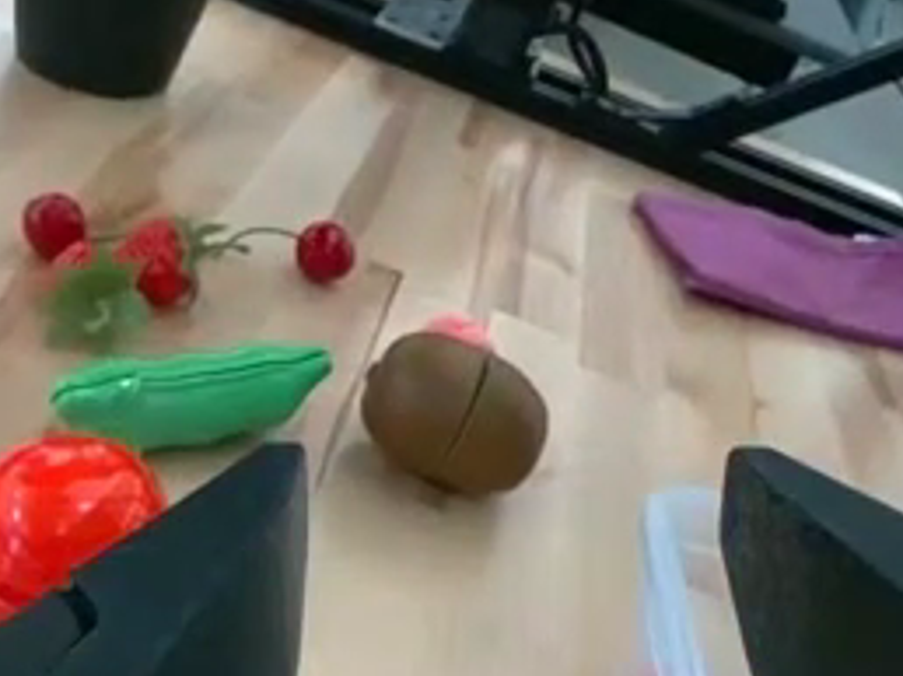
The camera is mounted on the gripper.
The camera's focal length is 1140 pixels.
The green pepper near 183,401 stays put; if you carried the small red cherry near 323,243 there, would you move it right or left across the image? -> Left.
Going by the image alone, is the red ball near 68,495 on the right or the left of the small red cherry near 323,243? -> Left.
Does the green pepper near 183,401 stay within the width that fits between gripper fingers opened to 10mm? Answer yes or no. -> No.
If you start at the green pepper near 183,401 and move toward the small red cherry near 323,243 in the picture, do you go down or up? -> Up.
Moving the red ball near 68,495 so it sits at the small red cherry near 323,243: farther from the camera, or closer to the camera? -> Farther.
